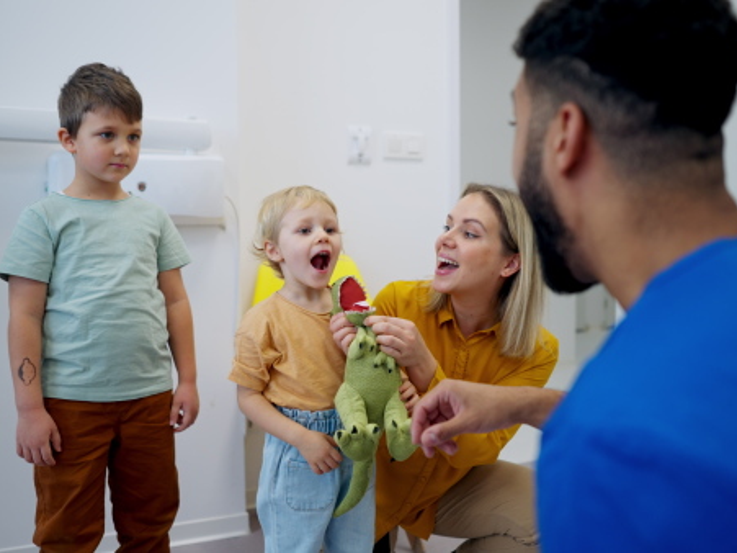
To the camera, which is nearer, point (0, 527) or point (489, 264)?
point (489, 264)

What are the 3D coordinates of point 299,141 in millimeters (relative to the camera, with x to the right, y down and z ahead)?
(-239, -468, 2480)

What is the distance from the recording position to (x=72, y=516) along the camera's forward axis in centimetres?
151

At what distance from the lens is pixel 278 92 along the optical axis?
8.01ft

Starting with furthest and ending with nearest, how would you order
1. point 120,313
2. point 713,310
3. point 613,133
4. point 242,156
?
point 242,156, point 120,313, point 613,133, point 713,310

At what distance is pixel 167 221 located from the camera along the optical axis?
1676mm

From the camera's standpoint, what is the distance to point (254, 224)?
95.1 inches

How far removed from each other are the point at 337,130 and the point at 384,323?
137 cm

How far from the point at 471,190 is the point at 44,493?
114cm

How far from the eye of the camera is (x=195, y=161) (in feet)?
6.72

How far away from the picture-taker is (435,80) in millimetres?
2682

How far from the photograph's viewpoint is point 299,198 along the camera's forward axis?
1.44m

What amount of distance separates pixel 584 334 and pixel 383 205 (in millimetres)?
3456

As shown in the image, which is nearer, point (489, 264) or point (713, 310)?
point (713, 310)

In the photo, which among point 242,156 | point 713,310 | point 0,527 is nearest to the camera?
point 713,310

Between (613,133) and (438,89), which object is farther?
(438,89)

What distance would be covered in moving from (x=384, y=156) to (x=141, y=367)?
4.40 feet

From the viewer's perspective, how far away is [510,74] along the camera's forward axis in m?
4.72

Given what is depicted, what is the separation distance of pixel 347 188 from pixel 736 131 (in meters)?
1.37

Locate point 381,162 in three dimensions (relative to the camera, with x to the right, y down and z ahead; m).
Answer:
(0.05, -0.41, 2.60)

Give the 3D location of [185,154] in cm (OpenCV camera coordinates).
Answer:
(-53, -35, 207)

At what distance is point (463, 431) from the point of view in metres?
1.14

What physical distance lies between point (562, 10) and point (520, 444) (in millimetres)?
2819
